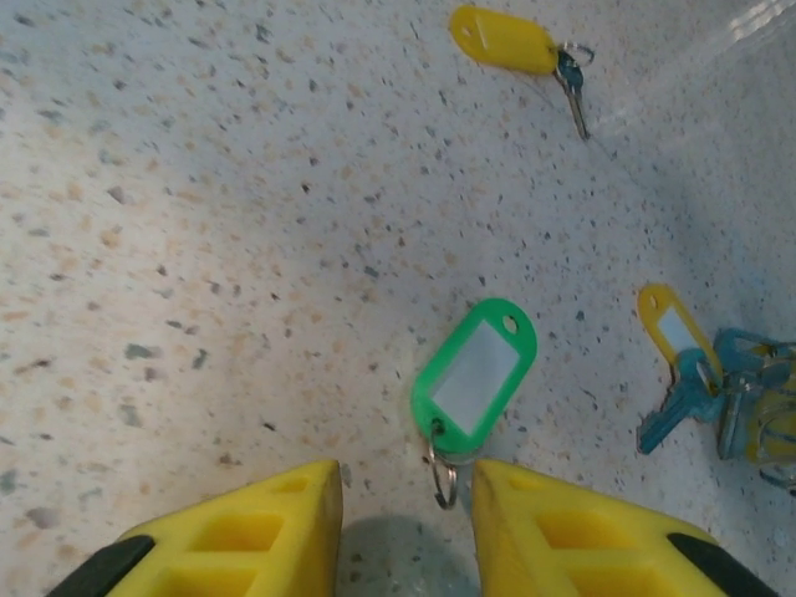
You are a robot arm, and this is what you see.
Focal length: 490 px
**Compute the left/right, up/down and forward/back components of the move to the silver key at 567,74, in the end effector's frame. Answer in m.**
Move the gripper 0.064 m right, 0.069 m up and 0.143 m forward.

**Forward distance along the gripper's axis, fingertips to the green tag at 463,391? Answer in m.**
Approx. 0.031 m.

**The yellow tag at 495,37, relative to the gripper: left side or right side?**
right

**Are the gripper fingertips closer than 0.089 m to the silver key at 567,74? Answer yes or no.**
No

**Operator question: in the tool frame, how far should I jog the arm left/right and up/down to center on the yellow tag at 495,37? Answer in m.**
Go 0.031 m right and 0.081 m up.

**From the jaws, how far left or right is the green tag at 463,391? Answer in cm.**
Best guess: 1.4 cm right.

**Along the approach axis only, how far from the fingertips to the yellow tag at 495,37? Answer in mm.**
Estimated 124 mm.

